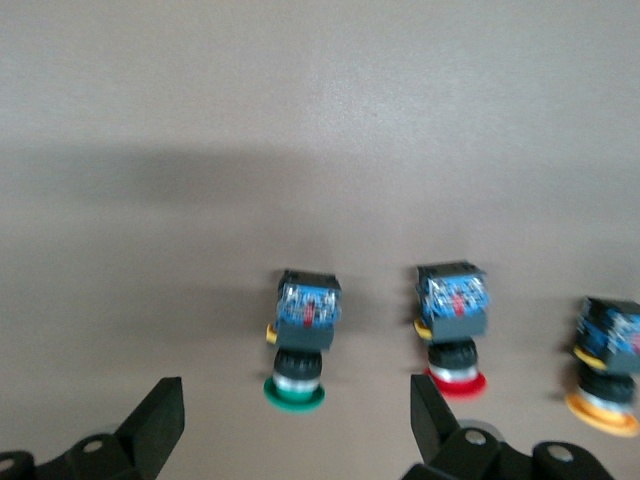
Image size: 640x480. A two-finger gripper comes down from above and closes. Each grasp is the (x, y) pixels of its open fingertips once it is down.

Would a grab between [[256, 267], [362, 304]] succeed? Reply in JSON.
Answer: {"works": true}

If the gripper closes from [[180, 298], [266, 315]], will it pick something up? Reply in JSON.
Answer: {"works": false, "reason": "finger_hits_object"}

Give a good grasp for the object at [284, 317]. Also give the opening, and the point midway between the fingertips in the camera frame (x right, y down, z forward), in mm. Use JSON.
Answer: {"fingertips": [[258, 294], [352, 310]], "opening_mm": 57, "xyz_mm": [-10, 37, 234]}

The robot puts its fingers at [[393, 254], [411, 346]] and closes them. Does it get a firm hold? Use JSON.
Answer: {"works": false, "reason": "slips"}

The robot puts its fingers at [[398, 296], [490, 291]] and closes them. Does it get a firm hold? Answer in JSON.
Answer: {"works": true}

